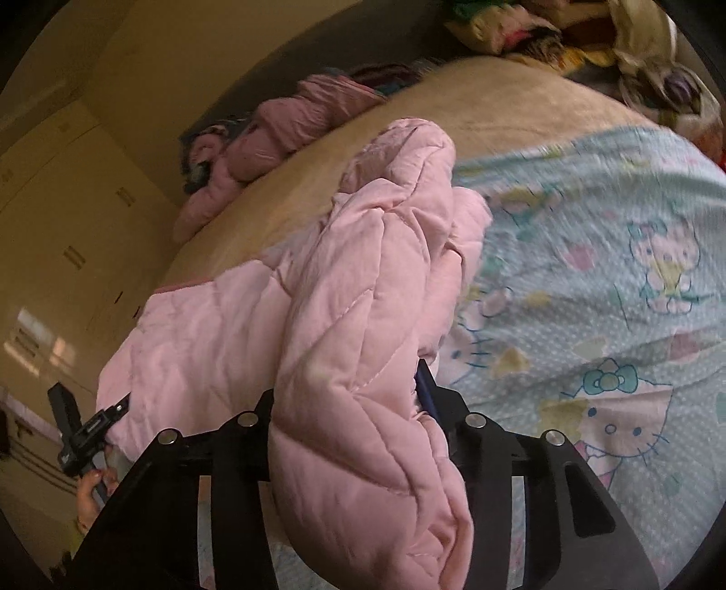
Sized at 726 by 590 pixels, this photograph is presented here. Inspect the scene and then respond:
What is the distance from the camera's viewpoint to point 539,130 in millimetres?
324

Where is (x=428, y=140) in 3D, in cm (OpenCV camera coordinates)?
(3.9, -9.3, 14.2)

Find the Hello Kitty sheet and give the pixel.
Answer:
[612, 295]

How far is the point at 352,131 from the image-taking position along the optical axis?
819 millimetres

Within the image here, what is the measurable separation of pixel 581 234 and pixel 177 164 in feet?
9.196

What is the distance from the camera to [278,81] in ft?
4.308

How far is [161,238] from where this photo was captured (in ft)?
6.837

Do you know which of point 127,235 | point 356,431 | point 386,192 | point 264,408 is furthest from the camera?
point 127,235

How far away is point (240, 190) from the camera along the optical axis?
1.248 m

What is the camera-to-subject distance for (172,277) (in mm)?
1060

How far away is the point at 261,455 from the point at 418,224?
0.333 ft

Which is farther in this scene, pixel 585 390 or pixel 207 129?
pixel 207 129

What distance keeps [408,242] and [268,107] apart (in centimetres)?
124.9

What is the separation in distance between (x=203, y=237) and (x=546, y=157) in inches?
51.91

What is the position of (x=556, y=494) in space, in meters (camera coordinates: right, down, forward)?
(0.047, 0.047, 0.041)

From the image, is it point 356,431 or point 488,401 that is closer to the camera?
point 356,431

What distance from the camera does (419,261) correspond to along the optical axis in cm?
10.3

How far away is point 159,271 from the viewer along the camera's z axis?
2019mm
